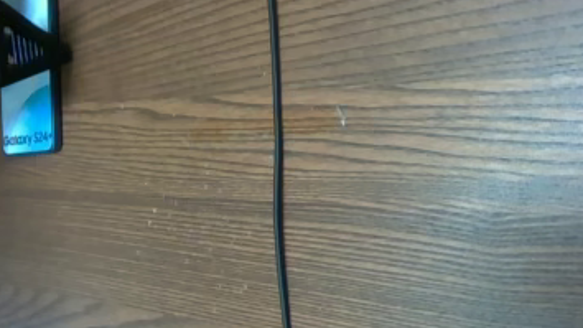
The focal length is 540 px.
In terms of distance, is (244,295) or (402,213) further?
(244,295)

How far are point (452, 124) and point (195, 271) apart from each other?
213 millimetres

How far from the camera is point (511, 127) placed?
28.5 cm

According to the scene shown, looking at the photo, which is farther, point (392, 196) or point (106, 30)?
point (106, 30)

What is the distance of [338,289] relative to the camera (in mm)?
336

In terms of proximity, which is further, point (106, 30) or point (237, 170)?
point (106, 30)

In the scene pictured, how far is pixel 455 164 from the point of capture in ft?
0.984

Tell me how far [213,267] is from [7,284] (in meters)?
0.249

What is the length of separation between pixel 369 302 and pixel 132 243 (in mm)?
204

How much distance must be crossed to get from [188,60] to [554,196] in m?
0.265

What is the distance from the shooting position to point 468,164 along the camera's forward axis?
296 millimetres

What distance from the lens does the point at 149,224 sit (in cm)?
41.9

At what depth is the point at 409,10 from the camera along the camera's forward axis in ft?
1.034

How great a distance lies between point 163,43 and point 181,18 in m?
0.024

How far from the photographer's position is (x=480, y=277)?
29.2 centimetres

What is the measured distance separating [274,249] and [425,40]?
0.165m

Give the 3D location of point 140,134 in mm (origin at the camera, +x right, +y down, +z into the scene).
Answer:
(-117, -23, 424)

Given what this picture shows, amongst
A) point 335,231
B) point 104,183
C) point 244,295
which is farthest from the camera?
point 104,183

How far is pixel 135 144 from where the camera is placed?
0.427m

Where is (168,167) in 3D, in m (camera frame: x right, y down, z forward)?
(-0.092, 0.003, 0.409)

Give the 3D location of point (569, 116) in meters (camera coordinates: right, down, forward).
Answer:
(0.144, -0.025, 0.270)

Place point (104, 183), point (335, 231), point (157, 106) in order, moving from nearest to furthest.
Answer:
1. point (335, 231)
2. point (157, 106)
3. point (104, 183)

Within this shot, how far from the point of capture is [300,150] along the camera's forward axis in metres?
0.351
